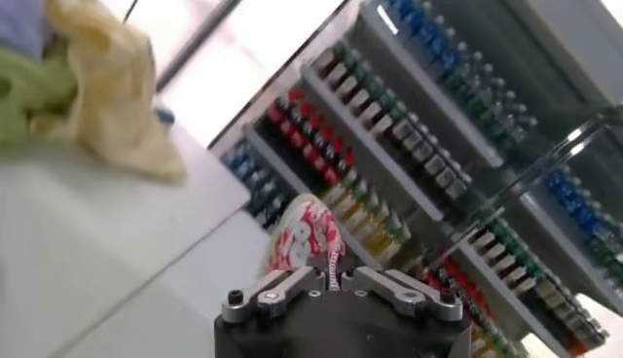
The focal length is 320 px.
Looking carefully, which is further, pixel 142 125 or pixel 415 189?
pixel 415 189

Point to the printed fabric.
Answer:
(307, 238)

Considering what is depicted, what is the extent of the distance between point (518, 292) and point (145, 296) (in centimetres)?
161.4

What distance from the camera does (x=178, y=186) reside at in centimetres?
51.3

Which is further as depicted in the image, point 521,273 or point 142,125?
point 521,273

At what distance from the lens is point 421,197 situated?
1333 mm

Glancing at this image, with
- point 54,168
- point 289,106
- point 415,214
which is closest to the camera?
point 54,168

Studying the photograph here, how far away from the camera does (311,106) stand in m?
1.440

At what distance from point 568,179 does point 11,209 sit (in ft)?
5.726

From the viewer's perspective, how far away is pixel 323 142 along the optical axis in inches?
52.37

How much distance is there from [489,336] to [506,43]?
4.276 ft

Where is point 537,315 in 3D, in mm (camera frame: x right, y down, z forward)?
(1039, 620, 1471)

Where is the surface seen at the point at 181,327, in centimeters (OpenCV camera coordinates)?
(-14.1, 15.4, 33.6)

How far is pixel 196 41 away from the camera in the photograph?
1.802 meters

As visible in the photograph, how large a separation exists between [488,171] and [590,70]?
0.503 m

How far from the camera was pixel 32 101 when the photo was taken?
32.8 cm

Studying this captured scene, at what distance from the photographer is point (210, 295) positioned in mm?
401

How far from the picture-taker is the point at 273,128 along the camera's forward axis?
4.347 ft
